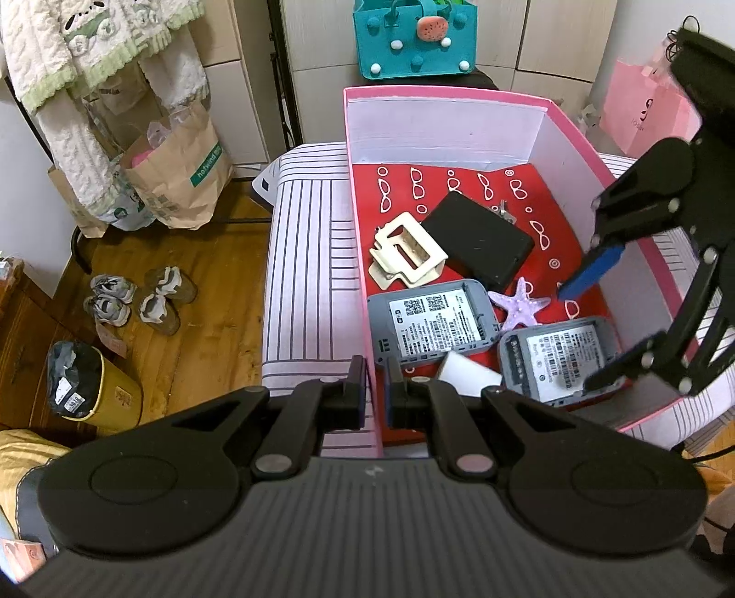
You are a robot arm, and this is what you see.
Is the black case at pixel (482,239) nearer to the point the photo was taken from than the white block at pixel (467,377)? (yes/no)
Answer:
No
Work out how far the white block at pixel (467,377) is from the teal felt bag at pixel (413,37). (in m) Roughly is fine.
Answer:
0.79 m
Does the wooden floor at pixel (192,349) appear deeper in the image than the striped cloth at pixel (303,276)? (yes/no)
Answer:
Yes
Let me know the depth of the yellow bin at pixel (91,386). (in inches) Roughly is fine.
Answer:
24 in
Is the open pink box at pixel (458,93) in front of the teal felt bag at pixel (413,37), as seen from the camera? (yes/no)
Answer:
Yes
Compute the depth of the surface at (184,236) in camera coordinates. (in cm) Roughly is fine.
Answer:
120 cm
